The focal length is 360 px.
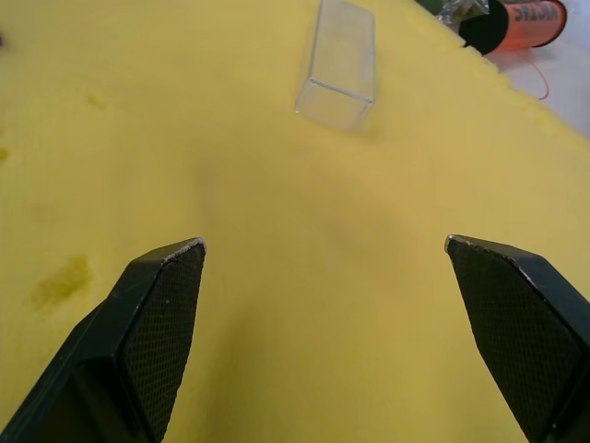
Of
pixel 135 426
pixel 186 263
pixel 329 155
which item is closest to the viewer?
pixel 135 426

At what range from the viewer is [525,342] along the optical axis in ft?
0.226

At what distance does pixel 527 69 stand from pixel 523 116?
0.385 ft

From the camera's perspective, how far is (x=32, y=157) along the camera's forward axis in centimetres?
13.6

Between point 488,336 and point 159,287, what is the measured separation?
0.242 ft

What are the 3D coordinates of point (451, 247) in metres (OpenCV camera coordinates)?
(0.044, 0.008, 0.102)

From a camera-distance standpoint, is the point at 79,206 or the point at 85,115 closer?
the point at 79,206

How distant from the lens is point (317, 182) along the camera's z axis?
7.05 inches

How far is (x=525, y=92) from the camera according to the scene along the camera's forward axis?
30.8 cm

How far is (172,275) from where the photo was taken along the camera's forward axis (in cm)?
7.6

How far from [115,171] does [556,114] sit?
0.345m

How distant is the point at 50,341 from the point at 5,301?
0.019m

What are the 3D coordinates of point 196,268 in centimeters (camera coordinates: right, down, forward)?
(-2.6, 1.3, 9.5)

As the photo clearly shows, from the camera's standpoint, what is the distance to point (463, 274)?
0.095m

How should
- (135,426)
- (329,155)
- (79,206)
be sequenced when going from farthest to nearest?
1. (329,155)
2. (79,206)
3. (135,426)

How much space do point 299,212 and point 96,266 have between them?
8.3 cm

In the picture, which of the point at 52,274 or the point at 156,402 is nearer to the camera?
the point at 156,402

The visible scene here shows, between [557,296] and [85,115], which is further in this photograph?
[85,115]

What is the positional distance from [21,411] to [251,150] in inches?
5.48

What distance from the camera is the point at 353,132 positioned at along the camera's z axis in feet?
0.680

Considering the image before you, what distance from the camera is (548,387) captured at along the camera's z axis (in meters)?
0.063

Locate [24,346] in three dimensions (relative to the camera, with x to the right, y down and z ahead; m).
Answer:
(-0.079, 0.037, 0.104)

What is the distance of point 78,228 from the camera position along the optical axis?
12.8cm
